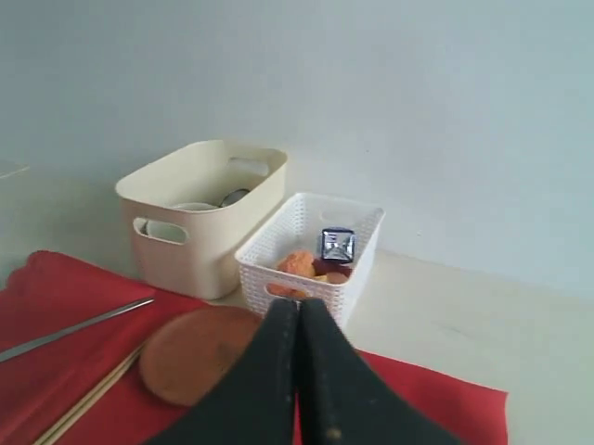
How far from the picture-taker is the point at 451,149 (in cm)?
61.8

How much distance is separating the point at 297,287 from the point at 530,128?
34.6 centimetres

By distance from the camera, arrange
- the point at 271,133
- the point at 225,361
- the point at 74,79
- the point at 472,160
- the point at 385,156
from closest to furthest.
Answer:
1. the point at 225,361
2. the point at 472,160
3. the point at 385,156
4. the point at 271,133
5. the point at 74,79

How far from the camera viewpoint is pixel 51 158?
0.979m

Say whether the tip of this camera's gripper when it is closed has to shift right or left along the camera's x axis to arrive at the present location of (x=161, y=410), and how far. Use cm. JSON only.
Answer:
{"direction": "left", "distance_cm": 13.2}

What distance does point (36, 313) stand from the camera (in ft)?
1.886

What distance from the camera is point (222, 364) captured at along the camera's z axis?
1.638 ft

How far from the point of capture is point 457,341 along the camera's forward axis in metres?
0.552

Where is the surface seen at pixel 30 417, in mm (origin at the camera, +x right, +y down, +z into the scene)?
(-255, 206, 443)

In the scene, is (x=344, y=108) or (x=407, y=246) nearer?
(x=344, y=108)

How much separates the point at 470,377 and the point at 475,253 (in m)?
0.214

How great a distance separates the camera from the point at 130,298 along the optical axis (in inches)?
23.77

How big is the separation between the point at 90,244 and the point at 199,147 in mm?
232

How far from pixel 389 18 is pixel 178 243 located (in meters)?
0.388

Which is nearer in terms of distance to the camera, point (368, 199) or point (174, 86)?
point (368, 199)

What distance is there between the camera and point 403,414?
68mm

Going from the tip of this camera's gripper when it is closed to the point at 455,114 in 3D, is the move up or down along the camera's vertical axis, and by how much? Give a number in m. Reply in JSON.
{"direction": "up", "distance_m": 0.150}

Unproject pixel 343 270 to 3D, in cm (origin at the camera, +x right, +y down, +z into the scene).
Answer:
(6.5, 8.9, 61.1)

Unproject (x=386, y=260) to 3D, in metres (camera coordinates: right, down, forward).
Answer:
(0.141, 0.087, 0.706)

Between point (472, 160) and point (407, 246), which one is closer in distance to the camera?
point (472, 160)

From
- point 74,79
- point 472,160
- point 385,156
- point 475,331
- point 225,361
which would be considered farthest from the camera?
point 74,79

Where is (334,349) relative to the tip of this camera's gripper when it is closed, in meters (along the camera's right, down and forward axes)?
(0.006, -0.005, -0.031)

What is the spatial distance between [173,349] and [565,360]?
0.447m

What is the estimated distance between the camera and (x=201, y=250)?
56.6 centimetres

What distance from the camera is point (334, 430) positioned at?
63 mm

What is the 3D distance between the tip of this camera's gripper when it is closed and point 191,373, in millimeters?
409
